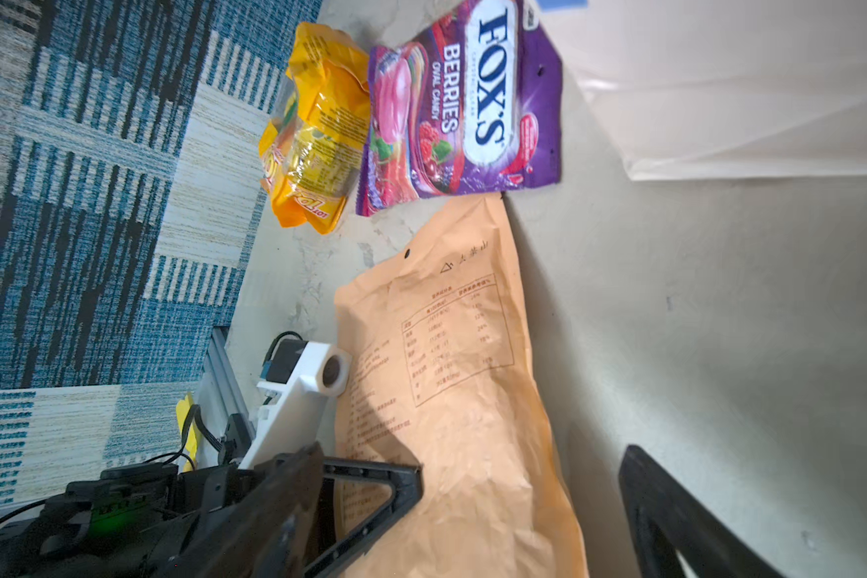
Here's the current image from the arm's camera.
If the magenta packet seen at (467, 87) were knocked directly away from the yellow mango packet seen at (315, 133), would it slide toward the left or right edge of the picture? right
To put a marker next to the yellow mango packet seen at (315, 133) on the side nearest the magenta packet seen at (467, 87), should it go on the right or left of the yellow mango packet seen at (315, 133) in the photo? right
